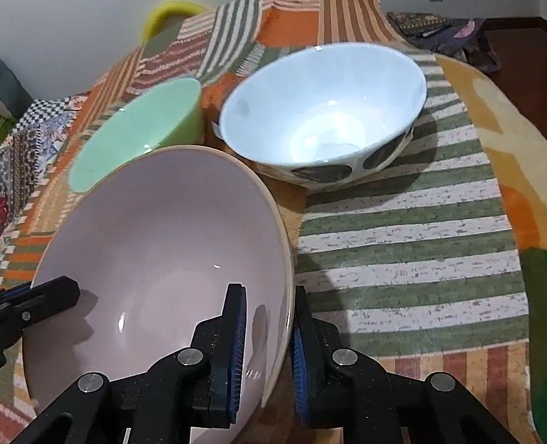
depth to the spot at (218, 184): 0.144 m
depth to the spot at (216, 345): 0.085 m
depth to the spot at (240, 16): 0.531 m
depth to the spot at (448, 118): 0.201 m
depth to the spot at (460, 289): 0.142 m
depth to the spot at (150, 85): 0.518 m
